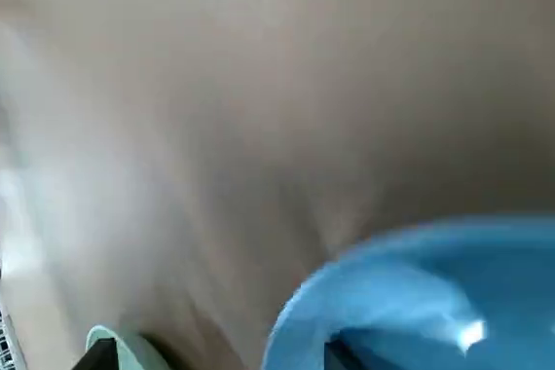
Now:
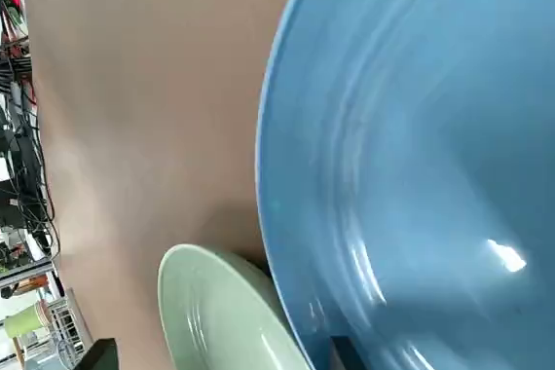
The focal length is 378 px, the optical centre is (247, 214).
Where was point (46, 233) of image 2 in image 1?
out of view
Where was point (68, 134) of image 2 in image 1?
[17, 192]
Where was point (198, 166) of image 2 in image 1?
[117, 271]
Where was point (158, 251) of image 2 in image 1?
[88, 316]
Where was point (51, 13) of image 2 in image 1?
[8, 97]
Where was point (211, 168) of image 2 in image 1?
[125, 278]
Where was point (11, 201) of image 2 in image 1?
out of view
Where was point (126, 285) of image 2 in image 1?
[61, 332]
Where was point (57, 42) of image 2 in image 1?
[13, 120]
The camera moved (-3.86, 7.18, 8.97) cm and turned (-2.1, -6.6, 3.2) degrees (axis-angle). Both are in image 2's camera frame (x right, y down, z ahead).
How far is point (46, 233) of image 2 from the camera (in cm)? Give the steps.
Match in image 1: out of view, so can't triangulate
Estimated depth ≈ 112.0 cm
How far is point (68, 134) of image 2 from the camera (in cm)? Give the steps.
Match in image 1: (17, 192)
Lens distortion: small
Corrected for the turn = (17, 192) rotated by (2.1, 6.6, -3.2) degrees = (71, 191)
Shift in y = 191 - 134 = 57 px
Pixels from centre = 191 - 214 = -23 px
Depth = (focal length × move down - pixels from centre × move ahead) / shift = (378 × 7.18 - (-23) × 8.97) / 57 = (2714.04 - (-206.31)) / 57 = 2920.35 / 57 = 51.2 cm
